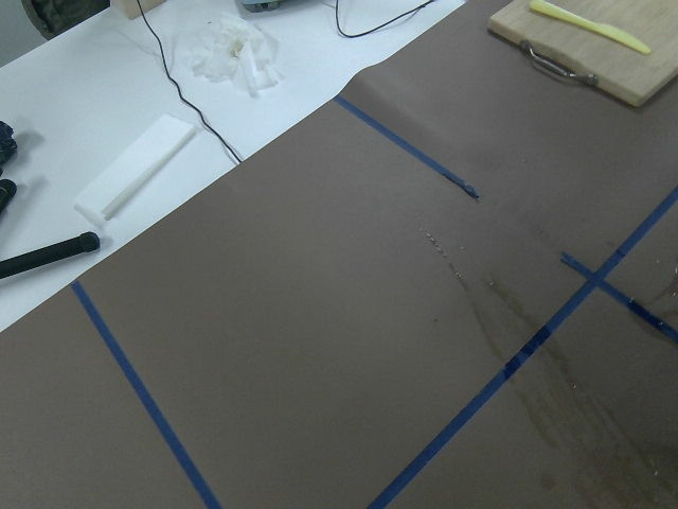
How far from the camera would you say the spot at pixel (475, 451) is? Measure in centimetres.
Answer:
43 cm.
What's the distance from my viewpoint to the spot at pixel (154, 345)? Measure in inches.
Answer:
20 in.
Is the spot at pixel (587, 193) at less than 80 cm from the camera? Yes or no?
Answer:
Yes.
